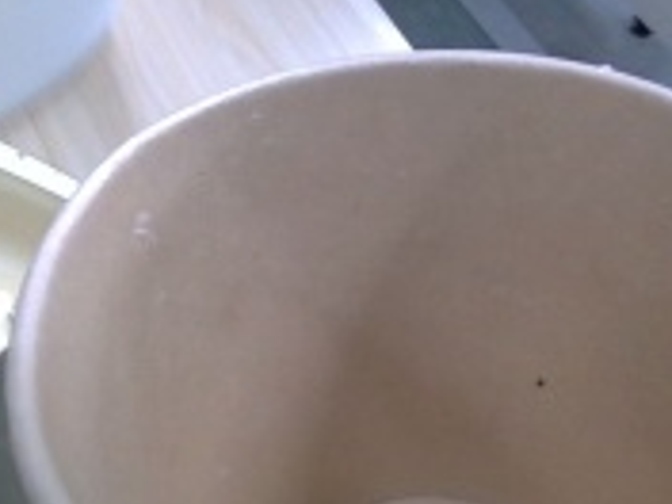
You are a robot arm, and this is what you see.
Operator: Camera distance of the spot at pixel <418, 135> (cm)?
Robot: 9.8 cm.
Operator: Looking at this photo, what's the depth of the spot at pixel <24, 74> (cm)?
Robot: 32.9 cm.
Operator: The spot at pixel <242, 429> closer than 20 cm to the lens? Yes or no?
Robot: Yes.
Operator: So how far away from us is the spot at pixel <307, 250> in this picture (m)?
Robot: 0.106 m.
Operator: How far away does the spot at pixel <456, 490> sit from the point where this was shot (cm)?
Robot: 14.4 cm.
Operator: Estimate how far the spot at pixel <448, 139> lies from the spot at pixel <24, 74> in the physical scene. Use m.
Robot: 0.274 m.
